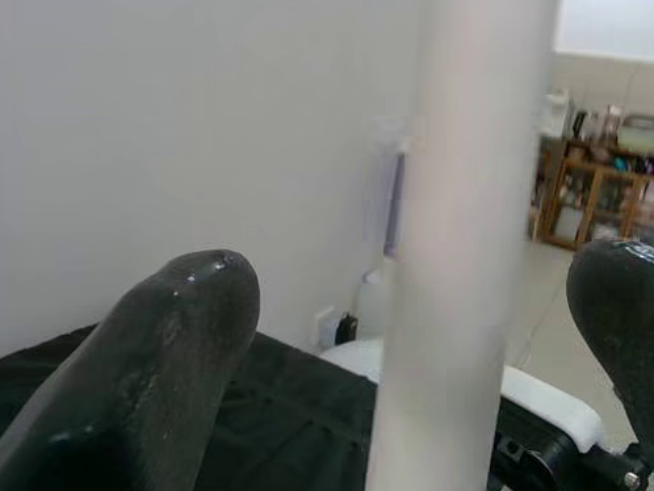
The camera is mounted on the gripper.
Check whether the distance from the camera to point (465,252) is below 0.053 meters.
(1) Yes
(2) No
(2) No

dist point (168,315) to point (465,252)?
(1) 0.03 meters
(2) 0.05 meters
(2) 0.05 meters

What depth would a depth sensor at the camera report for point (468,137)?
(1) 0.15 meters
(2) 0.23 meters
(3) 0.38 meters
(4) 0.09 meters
(4) 0.09 meters

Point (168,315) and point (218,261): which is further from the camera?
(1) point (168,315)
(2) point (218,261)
(2) point (218,261)

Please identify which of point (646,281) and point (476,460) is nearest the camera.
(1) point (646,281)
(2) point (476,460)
(1) point (646,281)

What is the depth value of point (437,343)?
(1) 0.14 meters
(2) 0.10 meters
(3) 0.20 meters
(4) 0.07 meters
(2) 0.10 meters

